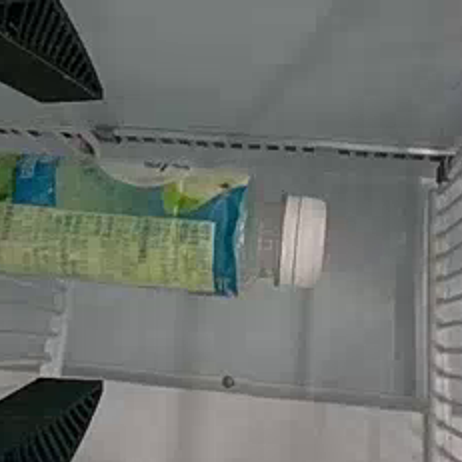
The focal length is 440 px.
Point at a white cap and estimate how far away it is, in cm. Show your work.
Location: (305, 211)
Endpoints: (299, 284), (306, 198)
Size in pixels = sqrt((306 - 299)**2 + (284 - 198)**2) = 86 px
Actual size ~ 3.6 cm
Distance = focal length * actual size / size in pixels = 440 * 3.6 / 86 = 18.4 cm
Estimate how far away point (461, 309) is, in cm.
31.9
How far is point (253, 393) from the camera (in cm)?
32.8
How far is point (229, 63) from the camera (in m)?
0.249
